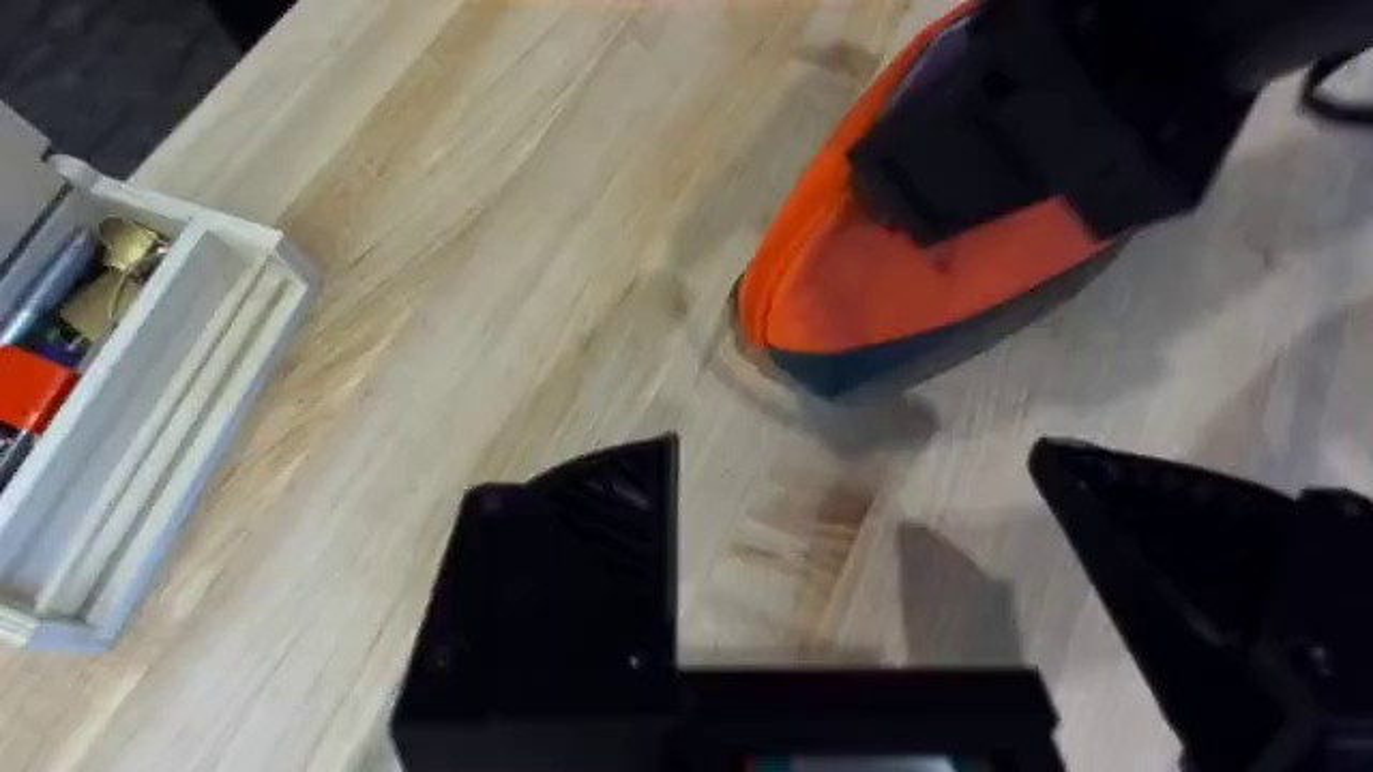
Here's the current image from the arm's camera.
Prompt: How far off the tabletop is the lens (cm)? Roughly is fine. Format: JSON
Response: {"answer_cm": 33}

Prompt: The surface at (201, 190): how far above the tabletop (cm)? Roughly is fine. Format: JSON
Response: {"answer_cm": 0}

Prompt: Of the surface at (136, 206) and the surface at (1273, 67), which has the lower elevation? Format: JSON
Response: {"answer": "surface at (136, 206)"}

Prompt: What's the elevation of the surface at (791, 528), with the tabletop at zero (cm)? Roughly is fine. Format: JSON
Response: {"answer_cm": 0}

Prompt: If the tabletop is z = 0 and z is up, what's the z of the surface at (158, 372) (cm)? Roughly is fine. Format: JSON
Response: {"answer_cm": 2}

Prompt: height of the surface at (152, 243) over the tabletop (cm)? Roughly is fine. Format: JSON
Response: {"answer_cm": 2}

